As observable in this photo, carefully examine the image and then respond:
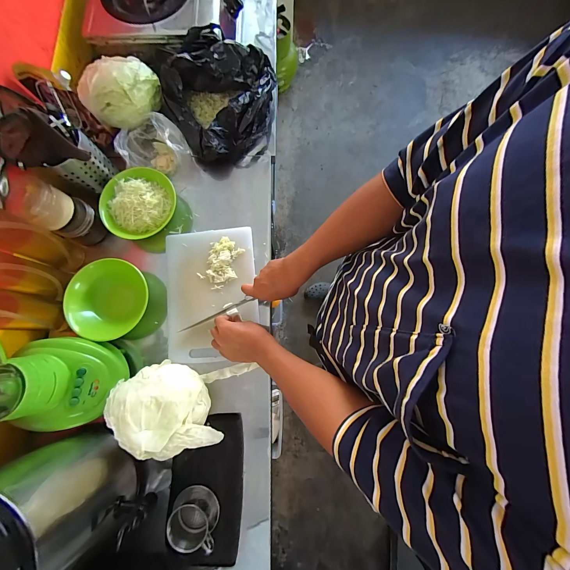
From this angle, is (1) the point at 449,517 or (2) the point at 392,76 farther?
(2) the point at 392,76

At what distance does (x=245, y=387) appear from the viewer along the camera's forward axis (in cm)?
58.9

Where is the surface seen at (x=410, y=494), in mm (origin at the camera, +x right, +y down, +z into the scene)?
(105, 175, 224)

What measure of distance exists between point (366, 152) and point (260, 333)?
1.434m

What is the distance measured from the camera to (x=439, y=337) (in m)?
0.211

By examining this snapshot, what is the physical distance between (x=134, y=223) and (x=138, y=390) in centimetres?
36.2

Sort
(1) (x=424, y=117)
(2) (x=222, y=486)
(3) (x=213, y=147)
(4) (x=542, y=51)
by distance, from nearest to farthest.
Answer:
(4) (x=542, y=51) → (2) (x=222, y=486) → (3) (x=213, y=147) → (1) (x=424, y=117)

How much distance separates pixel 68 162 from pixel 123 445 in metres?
0.556

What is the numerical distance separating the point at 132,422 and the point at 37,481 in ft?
0.481

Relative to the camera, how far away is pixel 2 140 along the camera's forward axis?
0.451m

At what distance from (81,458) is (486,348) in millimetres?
645

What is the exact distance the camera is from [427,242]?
25.6 centimetres

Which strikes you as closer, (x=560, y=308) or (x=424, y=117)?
(x=560, y=308)

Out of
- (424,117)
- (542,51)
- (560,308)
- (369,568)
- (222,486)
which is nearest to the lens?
(560,308)

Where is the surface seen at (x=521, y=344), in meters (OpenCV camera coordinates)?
(0.143, 0.036, 0.162)

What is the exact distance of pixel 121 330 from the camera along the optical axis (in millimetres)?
576

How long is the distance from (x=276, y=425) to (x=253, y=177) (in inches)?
36.63

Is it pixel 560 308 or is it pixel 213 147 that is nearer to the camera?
pixel 560 308

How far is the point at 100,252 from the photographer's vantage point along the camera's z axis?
667 millimetres

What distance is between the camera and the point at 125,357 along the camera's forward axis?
0.597m

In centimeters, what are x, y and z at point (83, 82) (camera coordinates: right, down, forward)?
(-45.4, -45.6, 60.3)

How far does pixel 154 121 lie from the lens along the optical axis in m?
0.603

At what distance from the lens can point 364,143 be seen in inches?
61.29
